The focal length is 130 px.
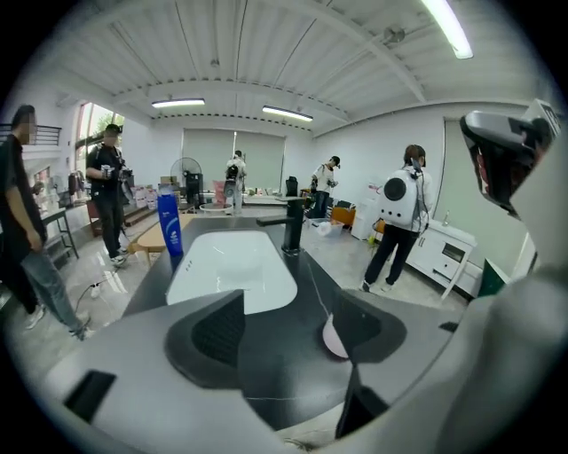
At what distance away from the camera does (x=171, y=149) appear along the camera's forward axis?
3.07m

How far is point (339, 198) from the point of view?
143.99 inches

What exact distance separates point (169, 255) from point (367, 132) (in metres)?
3.93

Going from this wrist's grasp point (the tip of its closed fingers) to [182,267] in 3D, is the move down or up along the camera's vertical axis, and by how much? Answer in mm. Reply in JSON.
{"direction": "down", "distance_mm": 67}

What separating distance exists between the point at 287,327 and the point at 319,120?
15.144 feet

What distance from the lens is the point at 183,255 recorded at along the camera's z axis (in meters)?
0.36

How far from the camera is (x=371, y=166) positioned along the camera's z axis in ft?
8.59

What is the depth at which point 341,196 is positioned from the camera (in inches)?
141.80

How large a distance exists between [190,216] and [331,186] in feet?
8.37

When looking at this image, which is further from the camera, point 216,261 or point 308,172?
point 308,172

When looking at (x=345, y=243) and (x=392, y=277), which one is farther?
(x=345, y=243)

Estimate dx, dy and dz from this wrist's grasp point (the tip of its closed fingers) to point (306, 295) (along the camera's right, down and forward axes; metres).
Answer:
(0.035, 0.104, 0.167)

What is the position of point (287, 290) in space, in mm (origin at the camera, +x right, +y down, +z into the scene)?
(2, 162, 314)

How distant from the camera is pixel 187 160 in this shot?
2694 millimetres

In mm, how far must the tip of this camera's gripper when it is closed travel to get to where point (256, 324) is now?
164

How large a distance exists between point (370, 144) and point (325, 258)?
280.9cm

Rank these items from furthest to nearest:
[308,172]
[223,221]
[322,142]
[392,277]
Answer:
[308,172] → [322,142] → [392,277] → [223,221]

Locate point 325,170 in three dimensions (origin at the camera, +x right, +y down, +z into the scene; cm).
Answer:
(77.2, -111.8, 255.7)

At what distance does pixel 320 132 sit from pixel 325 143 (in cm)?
39.7

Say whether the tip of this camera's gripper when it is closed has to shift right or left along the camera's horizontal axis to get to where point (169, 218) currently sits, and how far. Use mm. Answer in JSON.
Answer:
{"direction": "left", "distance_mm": 337}

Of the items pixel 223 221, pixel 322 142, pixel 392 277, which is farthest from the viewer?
pixel 322 142

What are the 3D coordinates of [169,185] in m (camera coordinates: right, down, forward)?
(-3.333, -1.123, 2.968)

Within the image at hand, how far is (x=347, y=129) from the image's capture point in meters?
3.07

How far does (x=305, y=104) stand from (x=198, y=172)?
3.25 metres

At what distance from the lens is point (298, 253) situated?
446 mm

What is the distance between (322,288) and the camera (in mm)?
301

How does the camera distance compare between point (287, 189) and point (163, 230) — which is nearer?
point (163, 230)
